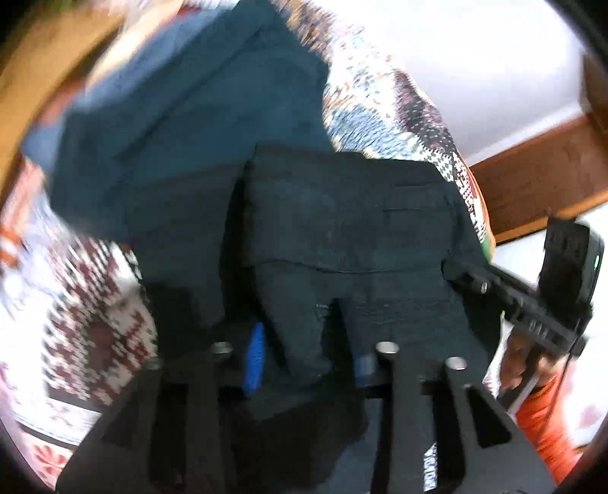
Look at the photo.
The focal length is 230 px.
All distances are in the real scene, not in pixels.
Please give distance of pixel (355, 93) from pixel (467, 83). 148.5 cm.
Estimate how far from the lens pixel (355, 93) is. 38.1 cm.
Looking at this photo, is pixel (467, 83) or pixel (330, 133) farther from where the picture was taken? Pixel (467, 83).
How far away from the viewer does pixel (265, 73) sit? 20.4 cm.
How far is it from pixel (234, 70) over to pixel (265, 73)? 4.0 cm.
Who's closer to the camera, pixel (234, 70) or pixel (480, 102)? Pixel (234, 70).
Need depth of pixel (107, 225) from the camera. 11.8 cm.
